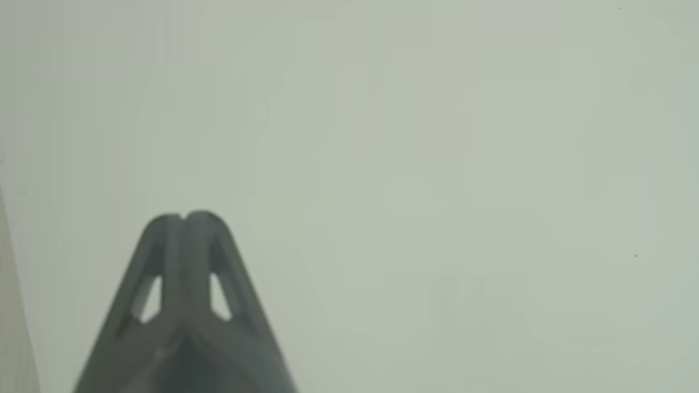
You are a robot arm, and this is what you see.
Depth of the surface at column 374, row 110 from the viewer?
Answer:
25.7 in, roughly.
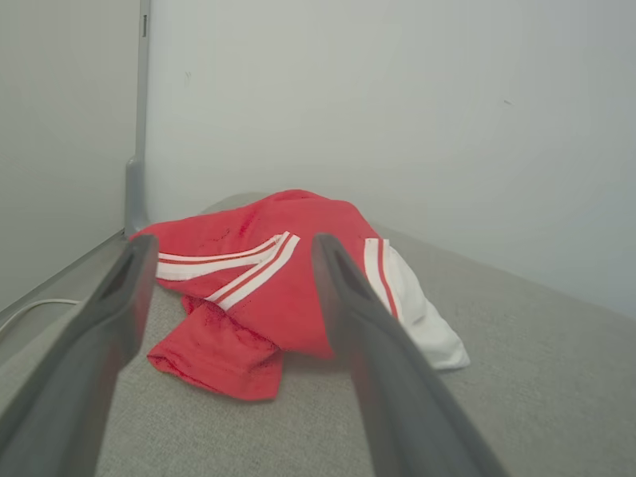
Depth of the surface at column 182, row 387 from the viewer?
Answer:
10.2 in, roughly.
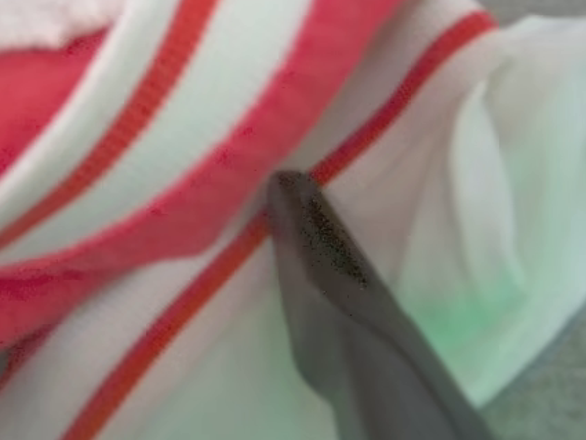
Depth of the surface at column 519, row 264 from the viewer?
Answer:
4.0 in, roughly.
